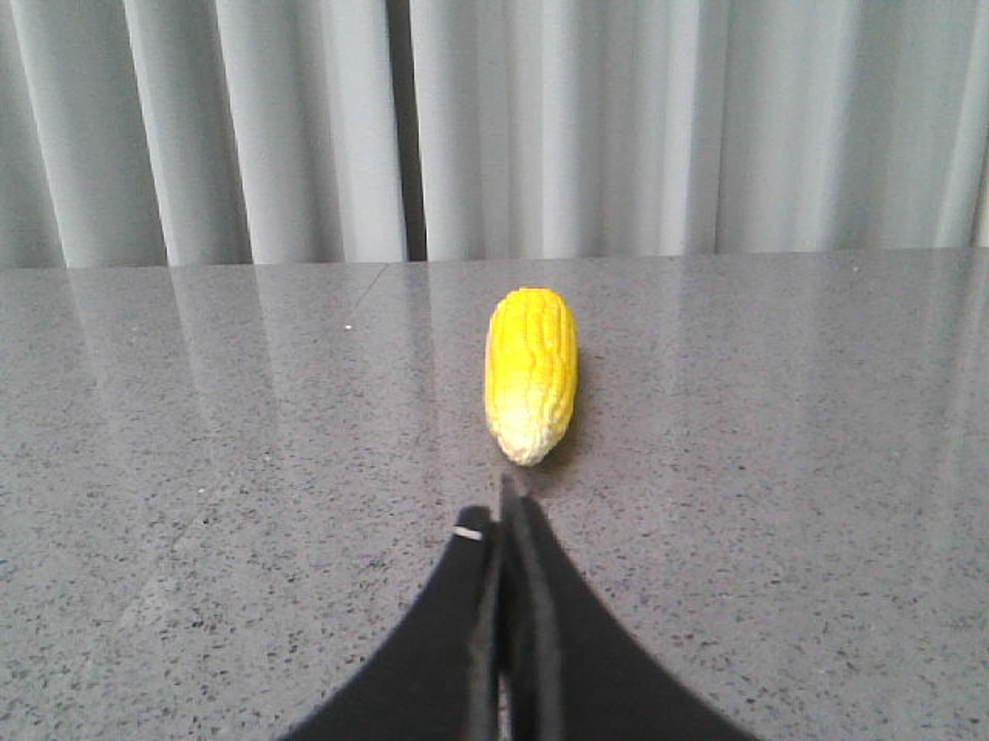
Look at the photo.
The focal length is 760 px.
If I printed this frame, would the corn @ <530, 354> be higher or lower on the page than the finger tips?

Higher

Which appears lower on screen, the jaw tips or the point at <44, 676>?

The point at <44, 676>

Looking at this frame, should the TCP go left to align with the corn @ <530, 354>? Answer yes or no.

No

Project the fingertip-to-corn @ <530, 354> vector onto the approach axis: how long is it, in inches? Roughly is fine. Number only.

10

